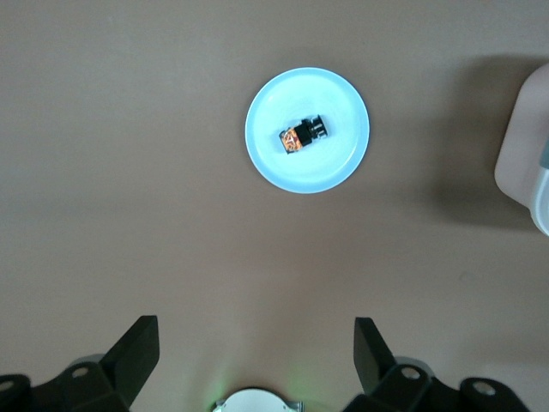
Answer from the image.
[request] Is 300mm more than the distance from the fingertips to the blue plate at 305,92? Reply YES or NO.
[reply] NO.
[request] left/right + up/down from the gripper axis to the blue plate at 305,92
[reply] 52mm to the right, 206mm up.
